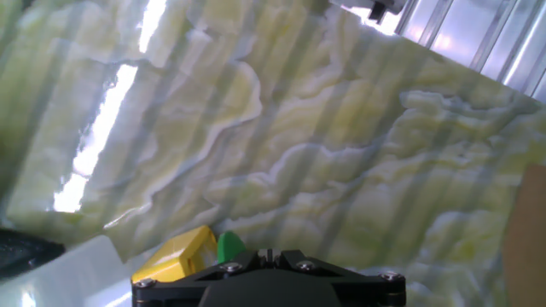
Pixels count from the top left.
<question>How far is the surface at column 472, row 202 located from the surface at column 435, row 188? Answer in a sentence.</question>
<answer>The estimated distance from the surface at column 435, row 188 to the surface at column 472, row 202 is 0.028 meters.</answer>
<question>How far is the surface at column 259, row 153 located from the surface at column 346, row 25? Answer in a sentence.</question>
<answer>The estimated distance from the surface at column 346, row 25 to the surface at column 259, row 153 is 0.111 meters.</answer>
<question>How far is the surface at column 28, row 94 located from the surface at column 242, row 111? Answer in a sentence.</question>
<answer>The estimated distance from the surface at column 242, row 111 to the surface at column 28, row 94 is 0.163 meters.</answer>
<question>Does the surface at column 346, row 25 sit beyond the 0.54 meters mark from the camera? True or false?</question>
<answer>false</answer>
